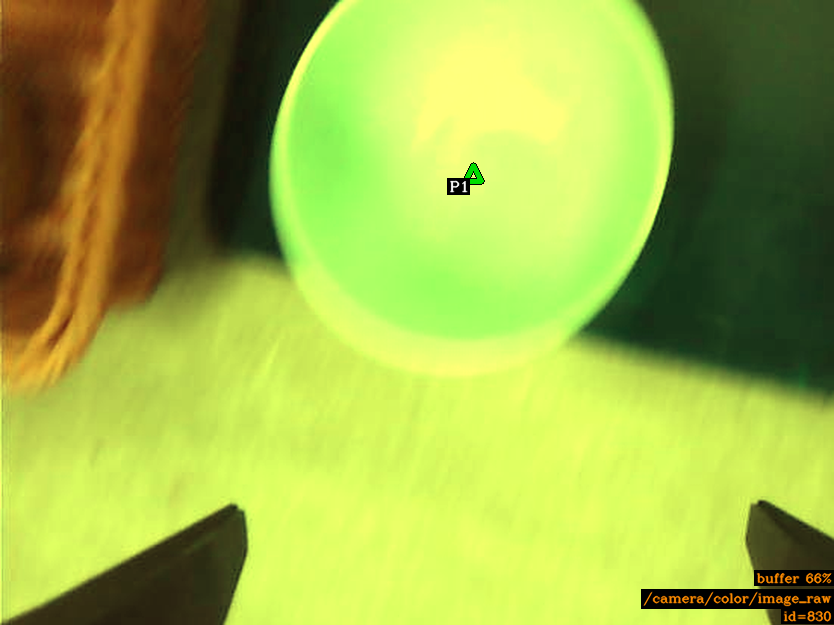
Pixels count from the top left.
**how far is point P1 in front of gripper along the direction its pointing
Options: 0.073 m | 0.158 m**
0.158 m

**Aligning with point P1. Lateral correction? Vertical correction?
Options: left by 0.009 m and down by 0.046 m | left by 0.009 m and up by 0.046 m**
left by 0.009 m and up by 0.046 m

